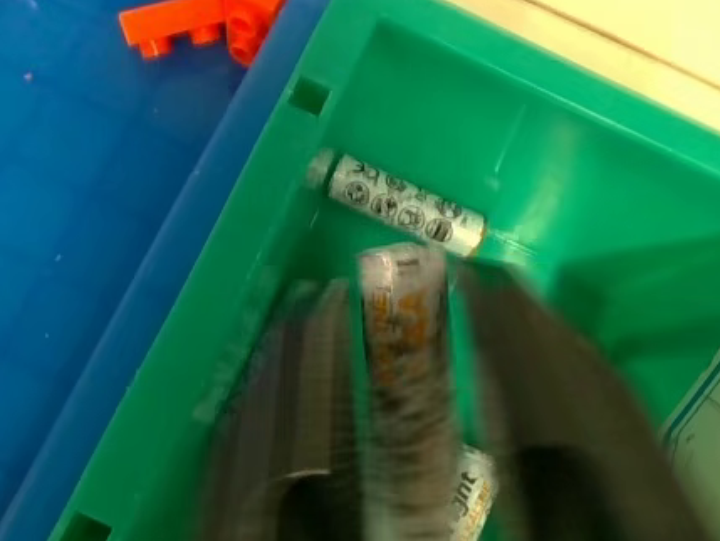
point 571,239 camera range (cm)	19
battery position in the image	403,204
